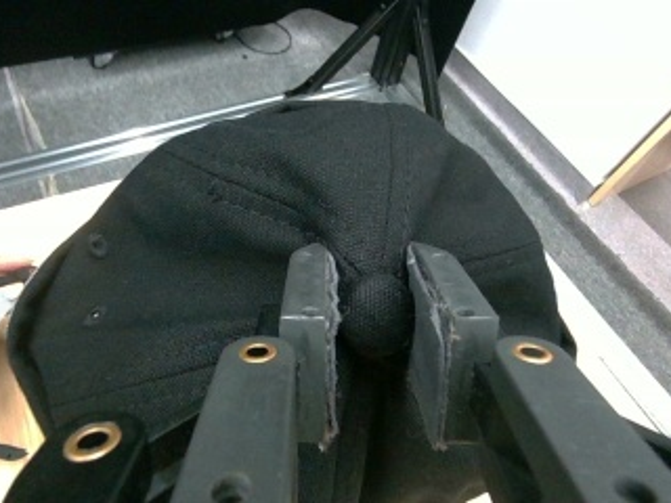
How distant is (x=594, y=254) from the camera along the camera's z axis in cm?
135.7

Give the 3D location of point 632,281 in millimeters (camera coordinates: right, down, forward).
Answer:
(861, 88, 1324)

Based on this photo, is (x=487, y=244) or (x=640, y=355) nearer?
(x=487, y=244)

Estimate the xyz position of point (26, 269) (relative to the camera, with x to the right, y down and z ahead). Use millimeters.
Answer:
(-234, 13, 339)

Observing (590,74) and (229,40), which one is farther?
(229,40)

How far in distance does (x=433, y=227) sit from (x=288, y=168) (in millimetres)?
43

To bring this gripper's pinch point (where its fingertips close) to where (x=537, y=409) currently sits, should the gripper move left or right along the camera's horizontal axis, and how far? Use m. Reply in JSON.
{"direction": "right", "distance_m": 0.019}

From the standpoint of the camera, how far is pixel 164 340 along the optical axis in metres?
0.126

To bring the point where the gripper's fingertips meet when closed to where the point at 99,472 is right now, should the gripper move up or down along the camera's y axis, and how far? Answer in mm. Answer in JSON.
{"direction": "down", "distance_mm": 17}

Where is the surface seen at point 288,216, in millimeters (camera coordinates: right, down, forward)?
(-13, -9, 121)

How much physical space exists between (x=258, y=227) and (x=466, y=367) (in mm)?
67

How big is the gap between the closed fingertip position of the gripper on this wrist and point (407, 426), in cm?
3.7

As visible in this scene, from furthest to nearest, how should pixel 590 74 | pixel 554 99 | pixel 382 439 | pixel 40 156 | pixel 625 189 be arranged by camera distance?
pixel 625 189 → pixel 554 99 → pixel 590 74 → pixel 40 156 → pixel 382 439

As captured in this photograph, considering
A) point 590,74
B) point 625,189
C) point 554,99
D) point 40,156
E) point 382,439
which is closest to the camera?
point 382,439

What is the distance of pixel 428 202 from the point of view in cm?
12.6

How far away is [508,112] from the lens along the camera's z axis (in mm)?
1554

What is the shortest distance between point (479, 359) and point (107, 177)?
1319 millimetres

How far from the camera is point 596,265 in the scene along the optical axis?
1.338 m

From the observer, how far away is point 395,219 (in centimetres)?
11.4

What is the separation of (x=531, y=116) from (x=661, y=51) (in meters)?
0.408

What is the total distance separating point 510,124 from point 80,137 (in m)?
1.353

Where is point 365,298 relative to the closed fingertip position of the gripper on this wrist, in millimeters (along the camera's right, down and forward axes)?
(-1, 2, -13)

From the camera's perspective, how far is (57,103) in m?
1.307

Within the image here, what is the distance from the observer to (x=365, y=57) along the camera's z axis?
5.425ft

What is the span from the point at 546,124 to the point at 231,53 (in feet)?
3.504

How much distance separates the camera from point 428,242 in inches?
4.84

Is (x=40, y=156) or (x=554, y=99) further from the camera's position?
(x=554, y=99)
